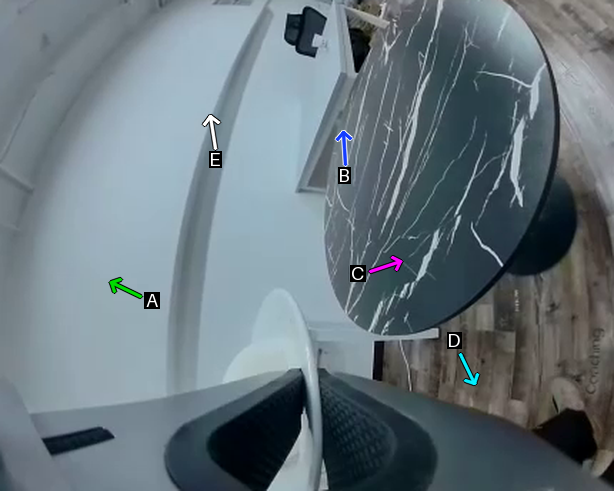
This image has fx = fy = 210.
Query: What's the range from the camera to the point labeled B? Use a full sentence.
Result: The z-distance from the camera to the point labeled B is 72 cm.
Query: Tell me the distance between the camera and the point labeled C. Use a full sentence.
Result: The point labeled C appears at a camera distance of 35 cm.
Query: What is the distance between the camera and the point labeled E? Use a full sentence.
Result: The distance from the camera to the point labeled E comes out to 151 cm.
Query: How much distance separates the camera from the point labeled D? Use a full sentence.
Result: From the lens, the point labeled D is about 70 cm away.
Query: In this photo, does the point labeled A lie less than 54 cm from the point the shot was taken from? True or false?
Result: False.
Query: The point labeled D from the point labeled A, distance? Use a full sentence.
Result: In the real scene, the point labeled D and the point labeled A are separated by 211 cm, point to point.
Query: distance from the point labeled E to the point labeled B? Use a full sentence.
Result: The actual distance between the point labeled E and the point labeled B is close to 134 cm.
